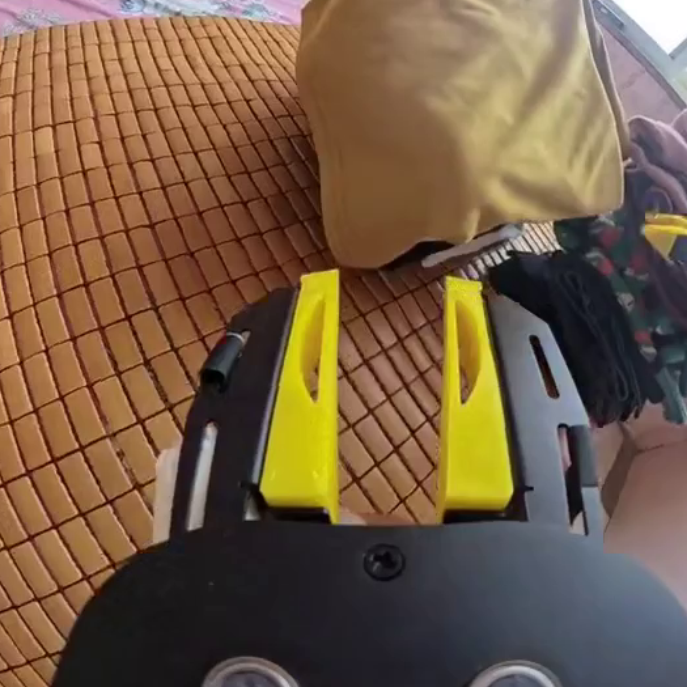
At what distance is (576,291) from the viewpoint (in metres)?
0.342

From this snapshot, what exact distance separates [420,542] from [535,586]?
0.064 ft

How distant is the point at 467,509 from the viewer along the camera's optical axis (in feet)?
0.213

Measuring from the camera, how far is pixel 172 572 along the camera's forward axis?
53 mm

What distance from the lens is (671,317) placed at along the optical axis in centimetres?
27.8

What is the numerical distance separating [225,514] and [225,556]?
11 millimetres

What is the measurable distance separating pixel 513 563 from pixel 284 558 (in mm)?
35

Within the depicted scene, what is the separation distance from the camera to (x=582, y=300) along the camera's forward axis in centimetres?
34.0

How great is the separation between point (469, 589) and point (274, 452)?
0.044m

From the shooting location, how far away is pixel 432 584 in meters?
0.049

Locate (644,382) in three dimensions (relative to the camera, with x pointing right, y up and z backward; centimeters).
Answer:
(33.0, -6.0, -32.5)

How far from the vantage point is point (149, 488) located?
25.2 centimetres

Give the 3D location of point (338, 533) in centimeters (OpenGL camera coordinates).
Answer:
(-0.2, -3.1, -5.7)

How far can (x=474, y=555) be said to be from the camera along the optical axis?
51 millimetres

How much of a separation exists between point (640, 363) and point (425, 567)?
1.340ft

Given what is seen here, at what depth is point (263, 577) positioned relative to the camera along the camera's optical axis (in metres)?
0.052

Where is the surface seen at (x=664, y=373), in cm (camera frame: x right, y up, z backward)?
(34.5, -5.0, -30.8)
